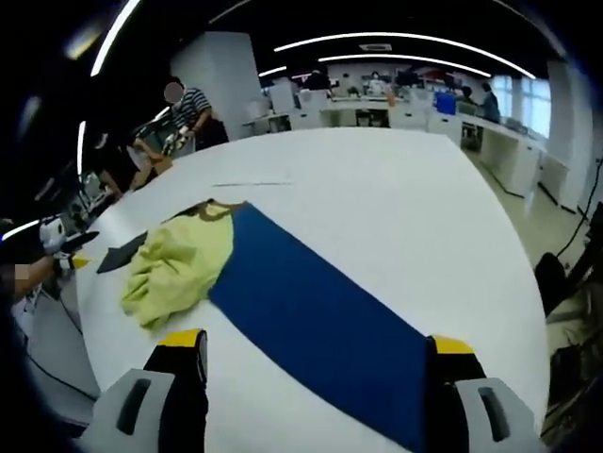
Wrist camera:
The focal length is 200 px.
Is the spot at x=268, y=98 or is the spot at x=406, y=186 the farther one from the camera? The spot at x=268, y=98.
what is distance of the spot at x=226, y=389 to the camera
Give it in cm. 14.3 centimeters.
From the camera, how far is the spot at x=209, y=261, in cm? 27.0 centimeters.
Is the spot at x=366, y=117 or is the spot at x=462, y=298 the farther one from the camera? The spot at x=366, y=117.
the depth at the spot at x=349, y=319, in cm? 18.5 centimeters.
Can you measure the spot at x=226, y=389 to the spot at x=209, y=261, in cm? 18.5 centimeters.
